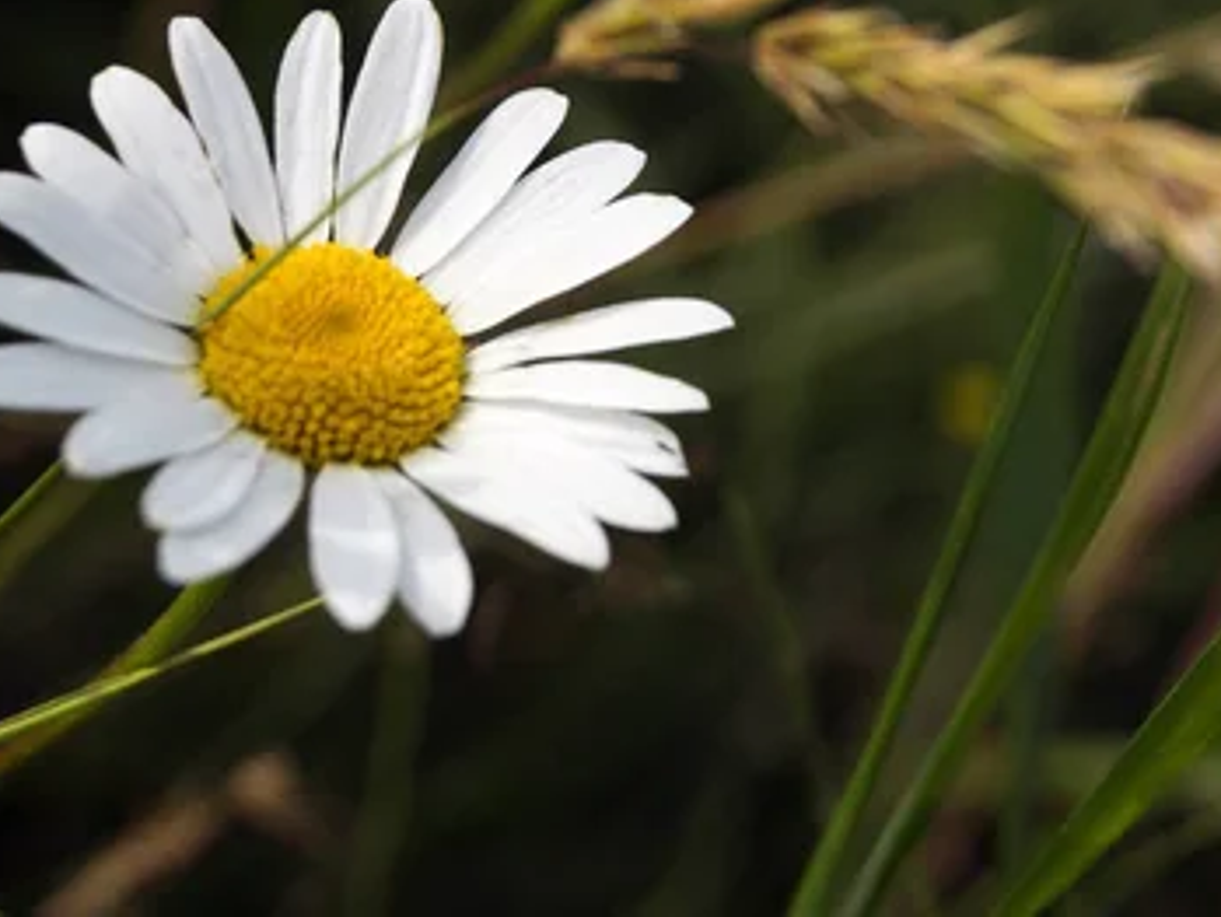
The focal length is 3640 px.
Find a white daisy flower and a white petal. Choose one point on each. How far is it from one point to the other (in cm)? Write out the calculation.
White daisy flower: at (337, 320), depth: about 20.6 cm
White petal: at (603, 330), depth: about 20.9 cm
Difference in the image plane: about 1.5 cm
Depth difference = 20.9 - 20.6 = 0.3 cm
Straight-line distance = sqrt(difference in the image plane^2 + depth difference^2) = sqrt(1.5^2 + 0.3^2) = 1.5 cm
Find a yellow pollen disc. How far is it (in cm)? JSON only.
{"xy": [334, 358], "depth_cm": 20.2}
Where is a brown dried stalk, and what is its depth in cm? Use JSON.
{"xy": [1215, 222], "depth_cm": 18.6}
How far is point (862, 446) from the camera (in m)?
0.359
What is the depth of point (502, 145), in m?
0.217
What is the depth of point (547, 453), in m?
0.199
